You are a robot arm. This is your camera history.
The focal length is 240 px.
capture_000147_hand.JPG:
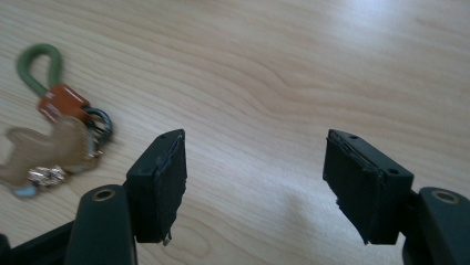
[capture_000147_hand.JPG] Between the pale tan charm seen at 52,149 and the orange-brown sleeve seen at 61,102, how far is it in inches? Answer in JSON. {"answer_in": 1.6}
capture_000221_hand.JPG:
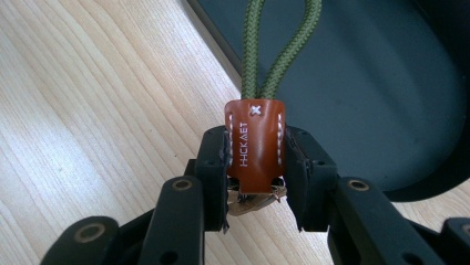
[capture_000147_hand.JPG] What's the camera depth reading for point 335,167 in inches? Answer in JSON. {"answer_in": 3.7}
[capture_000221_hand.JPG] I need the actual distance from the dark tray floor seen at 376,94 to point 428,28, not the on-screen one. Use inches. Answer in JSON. {"answer_in": 2.7}
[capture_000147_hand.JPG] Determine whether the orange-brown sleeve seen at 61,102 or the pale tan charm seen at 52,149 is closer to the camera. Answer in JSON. {"answer": "pale tan charm"}
